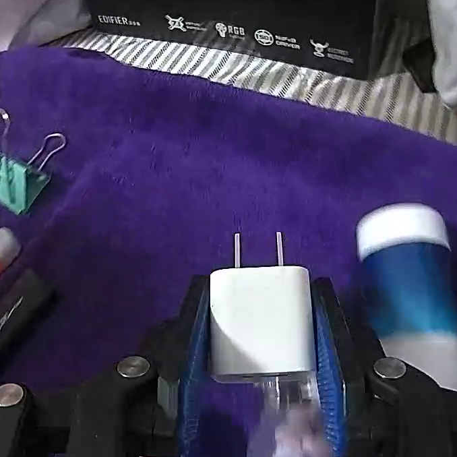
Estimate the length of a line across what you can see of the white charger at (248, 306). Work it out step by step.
Physical size ≈ 2.5 cm
Edges: (210, 308), (311, 304)
Size in pixels = √((311 - 210)² + (308 - 304)²) = 101 px
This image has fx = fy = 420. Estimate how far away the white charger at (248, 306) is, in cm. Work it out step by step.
Distance from the camera = focal length × physical size / size in pixels = 420 × 2.5 / 101 = 10.4 cm
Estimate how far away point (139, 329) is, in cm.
16.1
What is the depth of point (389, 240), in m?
0.140
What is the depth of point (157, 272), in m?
0.175
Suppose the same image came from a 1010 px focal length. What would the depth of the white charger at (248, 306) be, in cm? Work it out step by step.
Distance from the camera = focal length × physical size / size in pixels = 1010 × 2.5 / 101 = 25.0 cm
